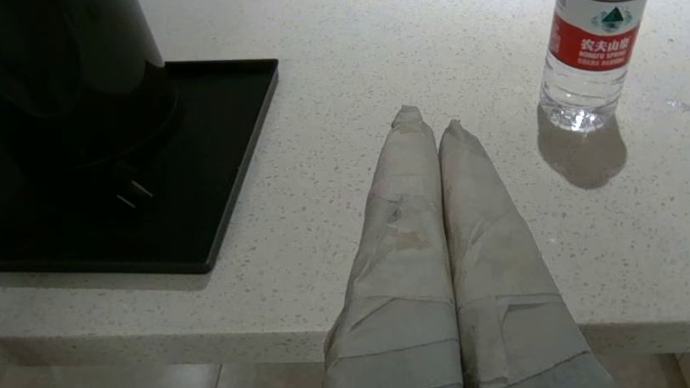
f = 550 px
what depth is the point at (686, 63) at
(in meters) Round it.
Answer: 0.46 m.
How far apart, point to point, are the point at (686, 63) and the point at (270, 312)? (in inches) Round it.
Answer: It's about 17 in.
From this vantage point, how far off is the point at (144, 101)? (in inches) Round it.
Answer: Estimated at 17 in.
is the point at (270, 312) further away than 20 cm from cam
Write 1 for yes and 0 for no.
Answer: 1
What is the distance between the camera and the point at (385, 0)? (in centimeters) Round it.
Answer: Around 60 cm.
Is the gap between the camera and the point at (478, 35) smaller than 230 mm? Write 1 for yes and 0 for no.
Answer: 0
